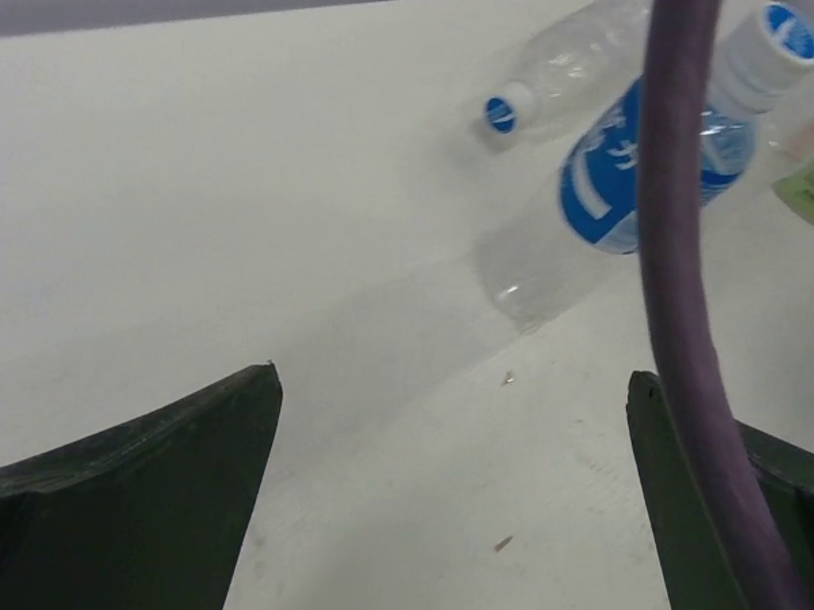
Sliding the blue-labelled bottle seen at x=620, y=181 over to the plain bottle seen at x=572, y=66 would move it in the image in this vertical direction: up.
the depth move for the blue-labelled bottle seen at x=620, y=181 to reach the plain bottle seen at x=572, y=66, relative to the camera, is farther
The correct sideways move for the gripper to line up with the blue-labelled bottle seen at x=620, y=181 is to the right.
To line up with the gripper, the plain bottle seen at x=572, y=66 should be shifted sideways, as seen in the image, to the left.
